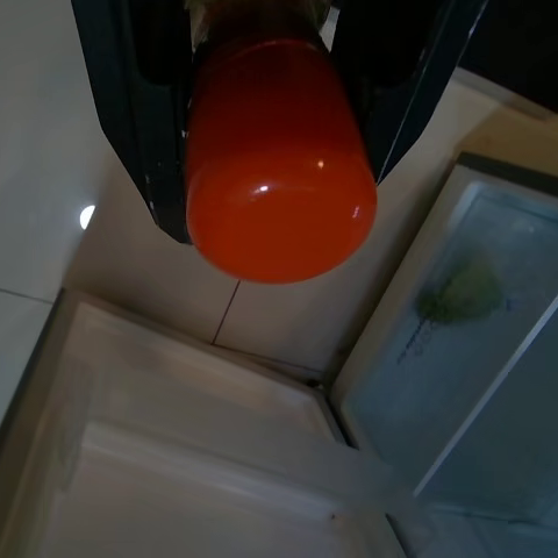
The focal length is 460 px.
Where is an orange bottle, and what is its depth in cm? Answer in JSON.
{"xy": [279, 164], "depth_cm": 5.8}
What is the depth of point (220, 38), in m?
0.071
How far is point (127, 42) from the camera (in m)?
0.061
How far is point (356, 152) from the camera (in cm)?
6.2
